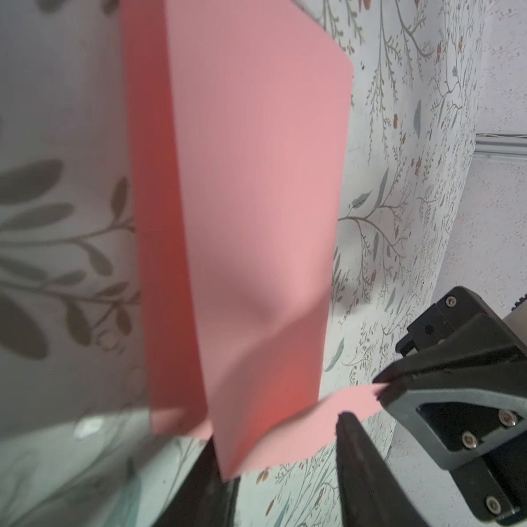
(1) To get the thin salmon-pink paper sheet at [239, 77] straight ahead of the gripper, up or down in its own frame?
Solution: The gripper should go up.
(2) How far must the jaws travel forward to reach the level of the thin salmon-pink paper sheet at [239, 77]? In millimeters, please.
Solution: I'd say 27 mm.
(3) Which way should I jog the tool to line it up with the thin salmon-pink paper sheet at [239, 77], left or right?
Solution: My answer: left.
